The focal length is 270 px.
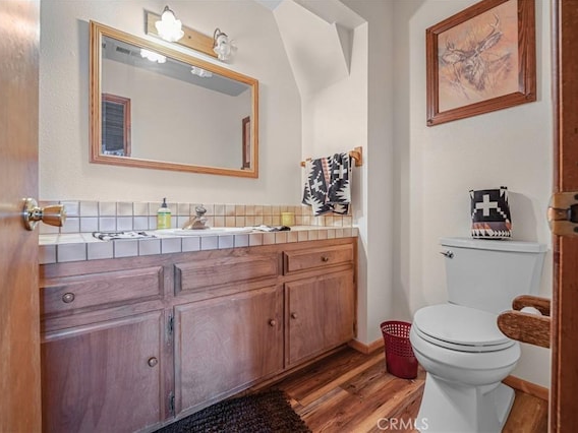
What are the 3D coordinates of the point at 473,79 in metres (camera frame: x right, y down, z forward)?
(1.05, -0.78, 1.60)

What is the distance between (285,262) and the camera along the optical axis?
1.45 metres

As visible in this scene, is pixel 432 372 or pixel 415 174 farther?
pixel 415 174

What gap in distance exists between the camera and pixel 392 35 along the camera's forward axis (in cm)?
194

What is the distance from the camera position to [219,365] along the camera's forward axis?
1.21 meters

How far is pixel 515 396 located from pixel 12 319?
2008mm

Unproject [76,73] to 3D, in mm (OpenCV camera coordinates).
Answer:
(-1044, -702, 1304)

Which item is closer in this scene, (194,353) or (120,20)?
(194,353)

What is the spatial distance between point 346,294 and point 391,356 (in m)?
0.41

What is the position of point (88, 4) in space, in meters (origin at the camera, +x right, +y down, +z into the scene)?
(-1.00, -1.06, 1.33)

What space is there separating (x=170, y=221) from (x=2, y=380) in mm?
1142

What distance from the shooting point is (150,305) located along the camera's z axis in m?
1.03

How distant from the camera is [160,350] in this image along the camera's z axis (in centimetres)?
105

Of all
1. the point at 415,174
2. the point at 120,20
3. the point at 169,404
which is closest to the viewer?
the point at 169,404

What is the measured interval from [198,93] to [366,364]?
1.97 meters

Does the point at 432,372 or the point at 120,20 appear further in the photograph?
the point at 120,20

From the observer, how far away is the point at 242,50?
1874 mm

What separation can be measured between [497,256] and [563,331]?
3.93ft

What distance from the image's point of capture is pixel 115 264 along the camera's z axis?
0.96 meters

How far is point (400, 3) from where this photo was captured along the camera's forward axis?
1.90 m

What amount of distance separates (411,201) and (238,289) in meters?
1.28

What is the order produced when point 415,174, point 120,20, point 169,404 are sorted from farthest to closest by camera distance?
point 415,174, point 120,20, point 169,404

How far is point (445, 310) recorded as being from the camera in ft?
4.31
